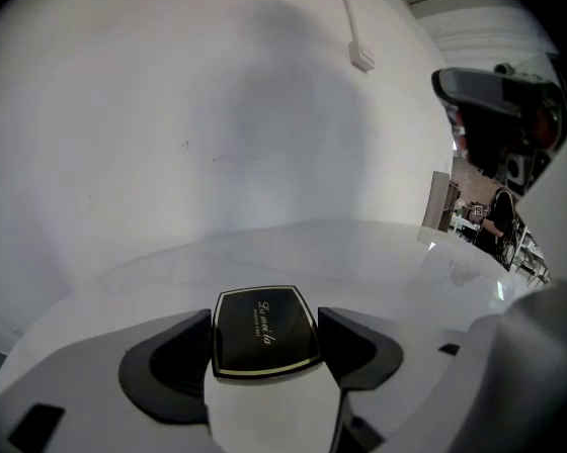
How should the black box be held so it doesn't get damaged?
Grip it evenly by its opposite sides, with just enough force to keep it from slipping without crushing it.
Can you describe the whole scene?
A wide-angle view looks past a gripper with black fingers toward a shiny white surface and a mostly bare pale wall, with a dark boxy item between the fingers. A white fitting with a cable is high on the wall, and dark equipment is at the upper right. Off to the right, the room opens onto a cluttered background where a person in dark clothing can be seen.
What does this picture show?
A gripper holds a small black box with a light-coloured border and lettering, in front of a white surface and a pale wall.
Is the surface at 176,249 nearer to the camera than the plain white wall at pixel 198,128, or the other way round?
Depth-wise, of the plain white wall at pixel 198,128 and the surface at 176,249, the nearer is the plain white wall at pixel 198,128.
